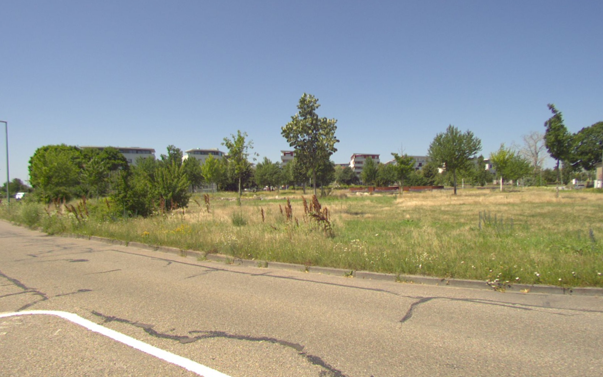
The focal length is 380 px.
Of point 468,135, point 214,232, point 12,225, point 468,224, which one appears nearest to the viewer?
point 214,232

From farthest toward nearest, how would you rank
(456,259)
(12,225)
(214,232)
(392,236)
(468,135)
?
(468,135) → (12,225) → (214,232) → (392,236) → (456,259)

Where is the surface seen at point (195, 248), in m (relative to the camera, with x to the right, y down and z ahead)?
(-2.76, 1.51, 9.73)

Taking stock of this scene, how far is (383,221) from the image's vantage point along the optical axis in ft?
49.3

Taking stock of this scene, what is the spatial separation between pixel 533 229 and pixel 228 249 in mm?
8051

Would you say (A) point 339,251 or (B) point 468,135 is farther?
(B) point 468,135

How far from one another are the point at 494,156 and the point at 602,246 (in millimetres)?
51290

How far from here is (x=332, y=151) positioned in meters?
18.1

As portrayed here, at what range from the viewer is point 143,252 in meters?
10.6

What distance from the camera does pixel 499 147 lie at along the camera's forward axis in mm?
53542

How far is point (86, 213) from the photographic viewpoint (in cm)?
1870

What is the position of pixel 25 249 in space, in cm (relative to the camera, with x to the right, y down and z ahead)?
(-855, 184, 1140)

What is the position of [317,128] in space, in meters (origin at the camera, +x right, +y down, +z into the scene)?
(0.74, -2.83, 18.58)

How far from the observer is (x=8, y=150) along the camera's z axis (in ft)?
111

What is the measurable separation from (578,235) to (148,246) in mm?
11685

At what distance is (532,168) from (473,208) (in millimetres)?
57392

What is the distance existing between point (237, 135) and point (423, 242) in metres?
22.1

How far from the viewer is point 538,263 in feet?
20.5

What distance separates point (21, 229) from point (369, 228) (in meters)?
18.6

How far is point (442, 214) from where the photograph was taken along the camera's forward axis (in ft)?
56.9

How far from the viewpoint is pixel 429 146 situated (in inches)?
1641

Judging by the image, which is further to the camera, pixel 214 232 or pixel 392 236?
pixel 214 232

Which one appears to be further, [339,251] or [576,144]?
[576,144]
